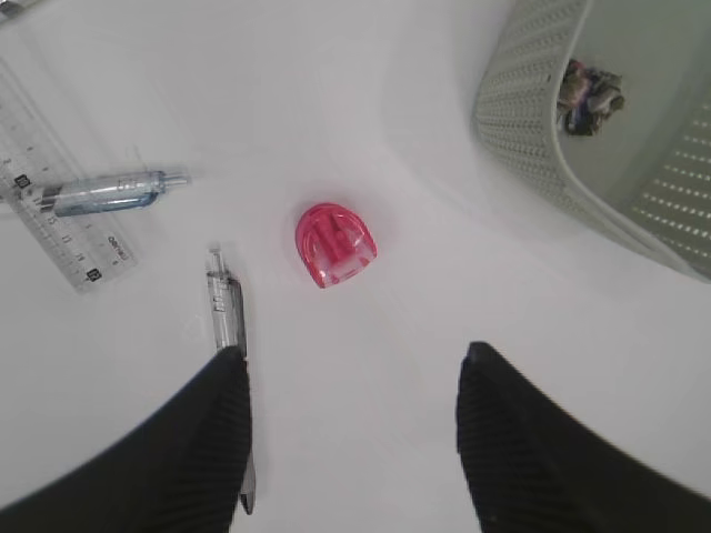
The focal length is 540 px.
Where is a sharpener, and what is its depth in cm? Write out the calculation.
Pixel: (334, 243)
Edge pixels: (313, 206), (353, 276)
Apparent span = √((353 - 313)² + (276 - 206)²) = 81 px
Physical span ≈ 4.1 cm
Depth = focal length × physical span / apparent span = 540 × 4.1 / 81 = 27.3 cm
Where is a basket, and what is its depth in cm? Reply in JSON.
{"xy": [523, 123], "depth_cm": 22.9}
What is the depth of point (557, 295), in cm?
33.7
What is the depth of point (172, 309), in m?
0.28
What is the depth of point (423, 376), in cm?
32.4
